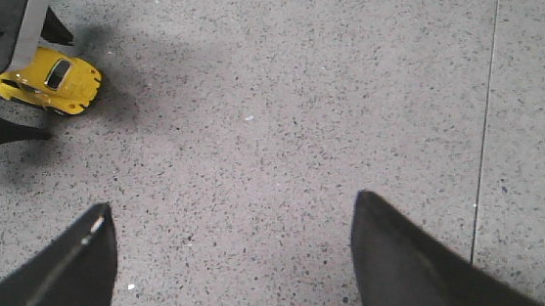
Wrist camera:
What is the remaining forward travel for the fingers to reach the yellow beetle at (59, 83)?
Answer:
253 mm from the fingertips.
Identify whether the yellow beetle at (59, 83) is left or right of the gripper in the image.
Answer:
Left!
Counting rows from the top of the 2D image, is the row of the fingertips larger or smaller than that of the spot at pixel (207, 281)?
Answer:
The row number is smaller for the fingertips.
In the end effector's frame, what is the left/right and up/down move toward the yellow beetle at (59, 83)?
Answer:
Move 135 mm to the left and 46 mm down.
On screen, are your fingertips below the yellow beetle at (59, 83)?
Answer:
Yes.
